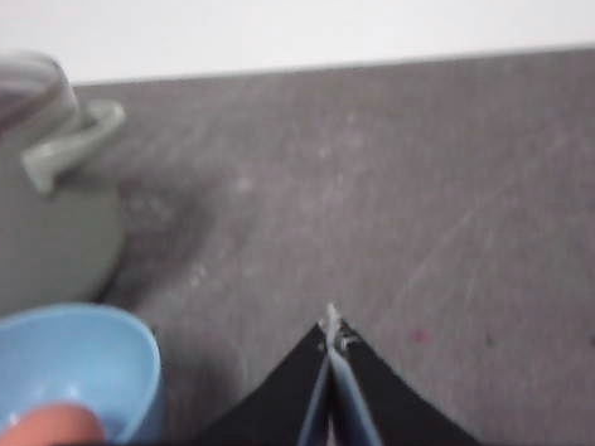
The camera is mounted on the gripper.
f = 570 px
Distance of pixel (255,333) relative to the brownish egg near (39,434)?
12.5 cm
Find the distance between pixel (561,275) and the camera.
33.5 cm
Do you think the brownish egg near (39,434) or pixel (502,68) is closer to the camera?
The brownish egg near (39,434)
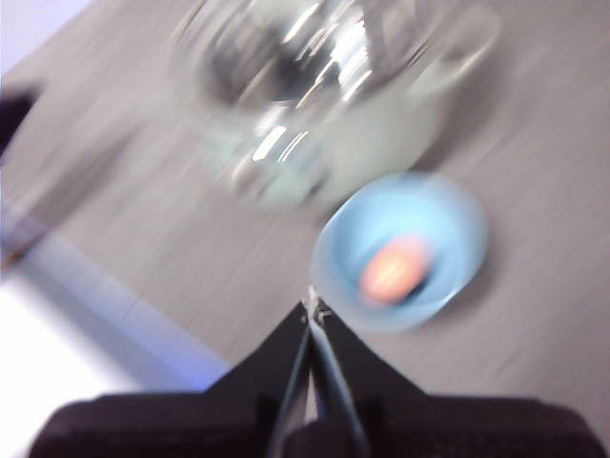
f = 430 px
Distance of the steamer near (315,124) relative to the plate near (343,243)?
10.9 cm
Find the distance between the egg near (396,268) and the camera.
34.9 cm
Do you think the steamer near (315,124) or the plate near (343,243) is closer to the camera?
The steamer
